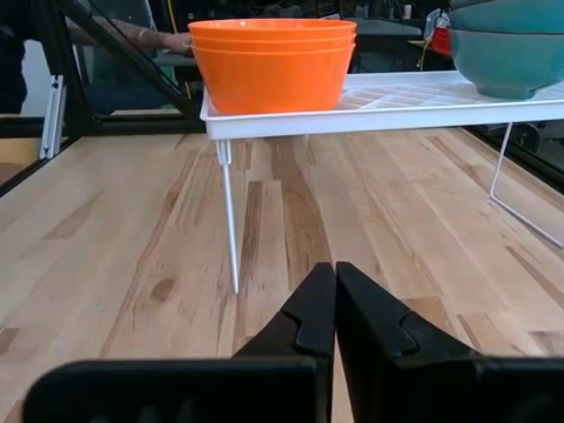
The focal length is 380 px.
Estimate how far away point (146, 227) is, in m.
0.424
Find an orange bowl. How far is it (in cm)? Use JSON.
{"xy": [259, 82], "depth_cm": 25.9}
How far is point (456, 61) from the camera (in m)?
0.335
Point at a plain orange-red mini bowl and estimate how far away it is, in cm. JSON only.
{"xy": [242, 46], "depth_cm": 24.4}
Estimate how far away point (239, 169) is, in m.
0.565
